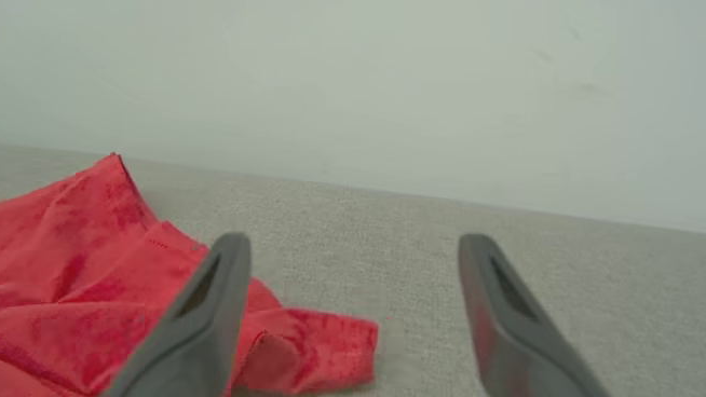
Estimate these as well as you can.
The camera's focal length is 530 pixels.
What's the distance to point (409, 240) from the camera position?
about 36.9 cm
Of point (148, 295) and point (503, 186), which one is farther from the camera?
point (503, 186)
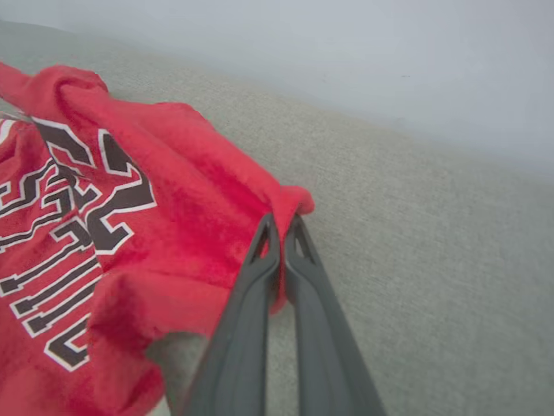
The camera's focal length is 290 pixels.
What's the distance to point (158, 237) from the camera position?
about 16.5 cm
Of point (534, 340) and point (32, 60), which one is farther from the camera?
point (32, 60)
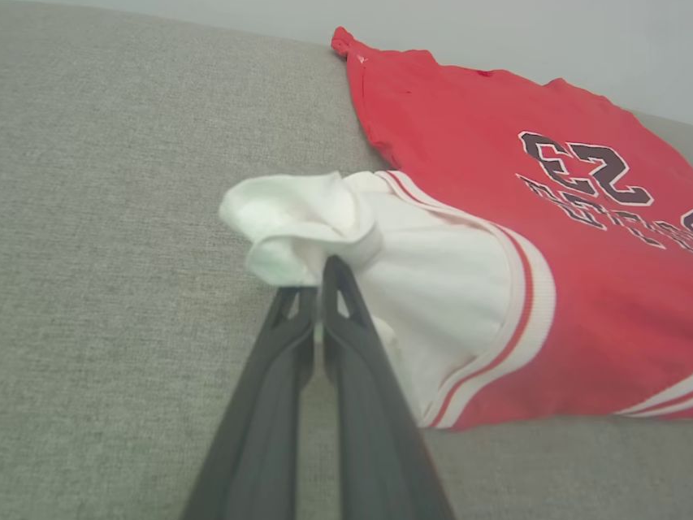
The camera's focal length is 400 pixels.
What's the distance to point (647, 34) from the camera position?
about 57.4 cm
Of point (656, 490) and point (578, 17), which one is farther from the camera?
point (578, 17)
